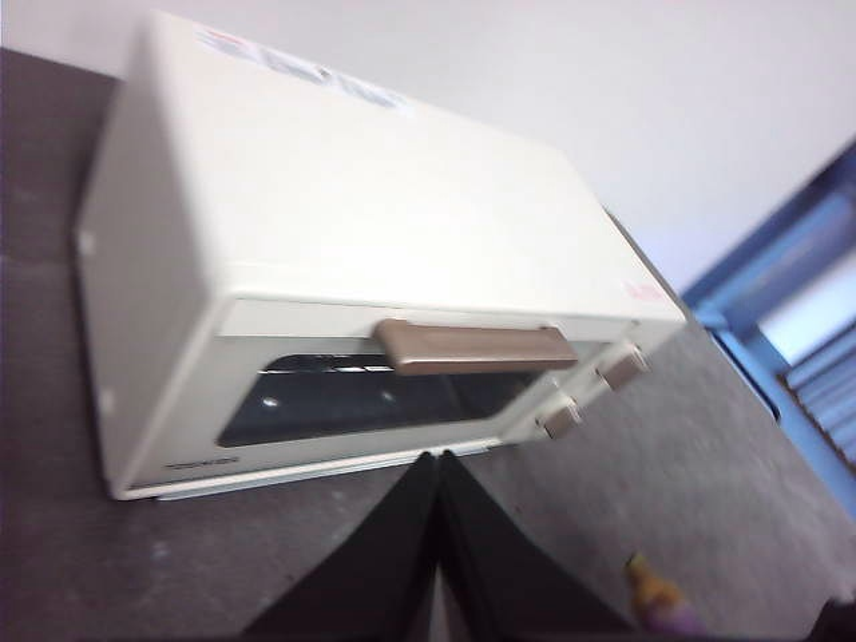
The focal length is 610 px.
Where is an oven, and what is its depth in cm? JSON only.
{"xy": [376, 228], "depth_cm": 31.2}
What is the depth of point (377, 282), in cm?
28.3
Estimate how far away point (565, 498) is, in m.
0.578
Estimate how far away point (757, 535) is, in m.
0.720
